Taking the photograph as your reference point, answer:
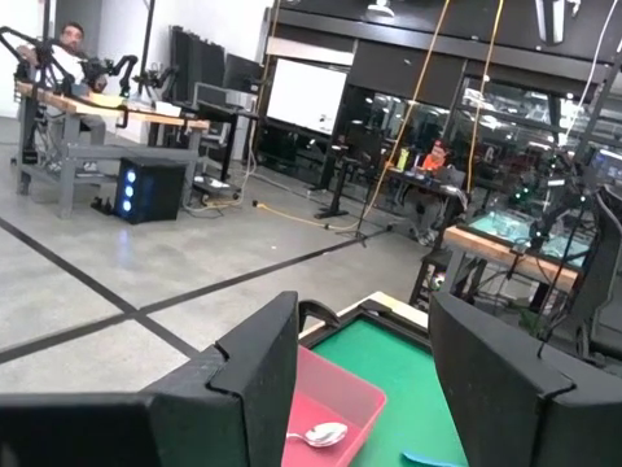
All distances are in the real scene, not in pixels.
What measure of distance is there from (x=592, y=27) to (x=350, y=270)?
3636mm

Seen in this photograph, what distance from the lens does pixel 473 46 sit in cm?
463.0

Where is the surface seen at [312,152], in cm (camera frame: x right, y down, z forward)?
(3.2, -104.4, 543.3)

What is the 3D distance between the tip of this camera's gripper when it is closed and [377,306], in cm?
84.6

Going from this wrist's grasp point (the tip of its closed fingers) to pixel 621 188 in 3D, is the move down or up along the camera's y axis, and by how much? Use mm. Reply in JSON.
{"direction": "up", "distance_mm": 93}

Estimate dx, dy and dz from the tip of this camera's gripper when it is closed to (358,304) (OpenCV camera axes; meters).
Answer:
(0.090, 0.134, 0.801)

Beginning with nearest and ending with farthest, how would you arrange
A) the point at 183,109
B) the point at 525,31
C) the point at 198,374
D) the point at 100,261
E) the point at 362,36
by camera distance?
1. the point at 198,374
2. the point at 100,261
3. the point at 183,109
4. the point at 525,31
5. the point at 362,36

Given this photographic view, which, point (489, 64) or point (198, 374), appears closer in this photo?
point (198, 374)

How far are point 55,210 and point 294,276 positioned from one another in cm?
174.4

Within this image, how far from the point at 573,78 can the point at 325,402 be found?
498.5cm

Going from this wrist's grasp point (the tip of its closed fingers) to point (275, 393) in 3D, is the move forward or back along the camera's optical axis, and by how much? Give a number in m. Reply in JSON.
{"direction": "back", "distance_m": 0.033}

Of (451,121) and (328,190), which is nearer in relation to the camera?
(451,121)

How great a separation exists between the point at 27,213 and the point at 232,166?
2.720m

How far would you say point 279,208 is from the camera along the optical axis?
450.8 cm

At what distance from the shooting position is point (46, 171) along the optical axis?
3.052 meters

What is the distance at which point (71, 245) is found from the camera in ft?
8.445

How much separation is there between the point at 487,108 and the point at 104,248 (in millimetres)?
4141

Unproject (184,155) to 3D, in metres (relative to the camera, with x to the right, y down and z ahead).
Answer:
(-1.033, -0.643, 3.484)

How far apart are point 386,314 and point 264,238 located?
2.694m

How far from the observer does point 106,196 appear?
3341 millimetres

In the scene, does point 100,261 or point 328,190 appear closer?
point 100,261

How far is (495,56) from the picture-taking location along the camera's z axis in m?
4.565

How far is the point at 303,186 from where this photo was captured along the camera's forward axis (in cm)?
552.2

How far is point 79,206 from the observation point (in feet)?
10.441

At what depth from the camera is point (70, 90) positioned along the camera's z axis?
2.867 m

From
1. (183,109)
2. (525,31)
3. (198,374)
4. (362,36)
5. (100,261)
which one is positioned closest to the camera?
(198,374)

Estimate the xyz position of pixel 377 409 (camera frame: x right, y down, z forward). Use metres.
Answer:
(0.089, 0.233, 0.550)
